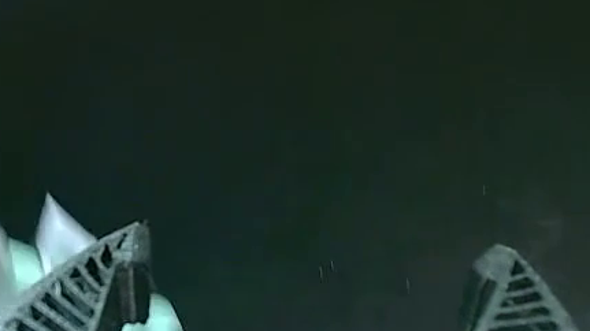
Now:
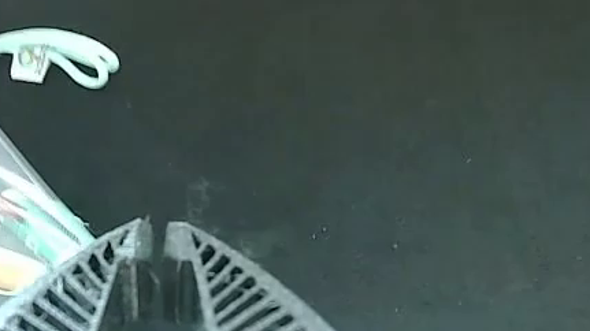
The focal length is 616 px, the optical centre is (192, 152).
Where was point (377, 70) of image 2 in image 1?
[384, 81]
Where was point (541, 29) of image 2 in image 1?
[558, 37]
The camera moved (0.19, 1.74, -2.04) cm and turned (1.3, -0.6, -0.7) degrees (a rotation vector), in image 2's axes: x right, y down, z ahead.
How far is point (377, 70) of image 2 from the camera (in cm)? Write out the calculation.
Same point in image 1: (384, 81)
Lens distortion: small
Without the rotation = (384, 81) rotated by (-1.3, 0.6, 0.7) degrees = (391, 97)
Shift in y = 97 - 70 = 27 px
Pixels from centre = 97 - 152 = -55 px
Depth = (focal length · move down - pixels from centre · move ahead) / shift = (616 · 1.74 - (-55) · (-2.04)) / 27 = (1071.84 - 112.2) / 27 = 959.64 / 27 = 35.5 cm
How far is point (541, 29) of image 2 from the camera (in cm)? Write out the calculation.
Same point in image 1: (558, 37)
Lens distortion: small
Without the rotation = (558, 37) rotated by (-1.3, 0.6, 0.7) degrees = (567, 55)
Shift in x = 567 - 541 = 26 px
Pixels from centre = 567 - 192 = 375 px
Depth = (focal length · move right - pixels from centre · move ahead) / shift = (616 · 0.19 - 375 · (-2.04)) / 26 = (117.04 - (-765)) / 26 = 882.04 / 26 = 33.9 cm
